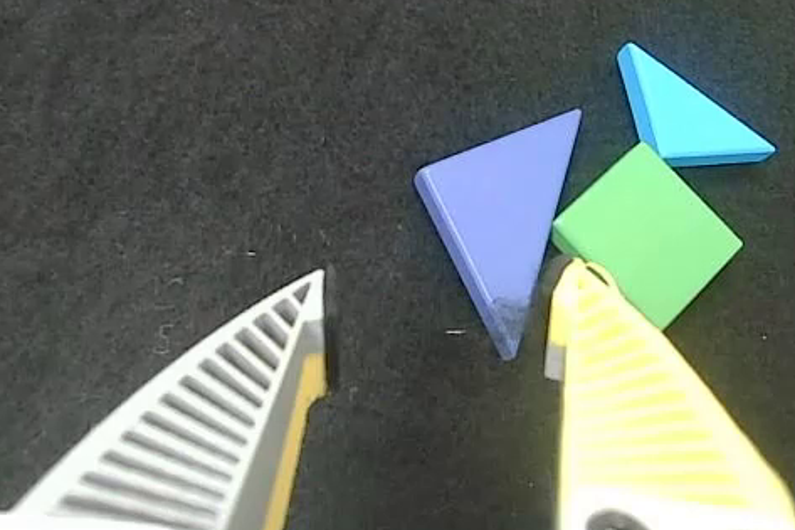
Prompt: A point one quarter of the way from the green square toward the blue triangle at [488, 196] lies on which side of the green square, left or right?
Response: left

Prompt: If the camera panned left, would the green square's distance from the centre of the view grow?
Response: yes

